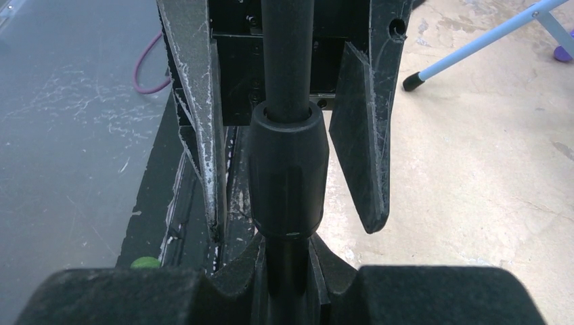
the spot at pixel (411,34) z distance from camera (mm): 482
the spot at pixel (549,148) z distance from camera (mm): 354
the spot at pixel (342,67) z distance from camera (mm): 141
